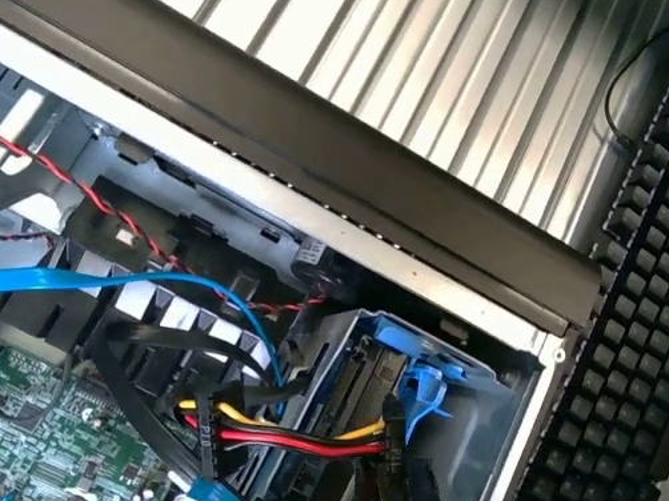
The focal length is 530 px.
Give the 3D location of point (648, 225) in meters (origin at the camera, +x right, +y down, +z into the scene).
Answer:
(0.227, -0.018, 0.371)

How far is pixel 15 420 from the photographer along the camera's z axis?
0.905 ft

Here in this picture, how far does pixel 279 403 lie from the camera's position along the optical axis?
0.22 m

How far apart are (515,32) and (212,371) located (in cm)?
34.5

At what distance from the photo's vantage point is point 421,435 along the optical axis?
0.748 ft

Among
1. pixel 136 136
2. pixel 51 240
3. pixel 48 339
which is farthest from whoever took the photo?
pixel 51 240

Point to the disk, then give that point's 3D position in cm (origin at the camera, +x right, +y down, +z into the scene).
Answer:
[360,385], at (0.9, 4.9, 18.6)

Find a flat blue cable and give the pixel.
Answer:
(125, 277)

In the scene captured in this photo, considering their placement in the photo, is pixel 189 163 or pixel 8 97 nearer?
pixel 189 163

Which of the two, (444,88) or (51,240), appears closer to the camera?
(51,240)

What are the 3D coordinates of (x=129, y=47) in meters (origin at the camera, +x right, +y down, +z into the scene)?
(-0.065, -0.064, 0.171)

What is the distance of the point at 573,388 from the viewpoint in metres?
0.34

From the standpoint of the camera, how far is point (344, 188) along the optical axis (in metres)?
0.18

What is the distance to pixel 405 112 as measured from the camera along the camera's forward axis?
37.9cm

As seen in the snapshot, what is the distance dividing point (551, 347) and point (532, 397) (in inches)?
0.77

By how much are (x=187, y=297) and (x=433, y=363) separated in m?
0.11

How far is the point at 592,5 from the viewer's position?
0.43 metres

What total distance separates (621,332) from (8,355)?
37.6cm

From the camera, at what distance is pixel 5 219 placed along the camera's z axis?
0.23m
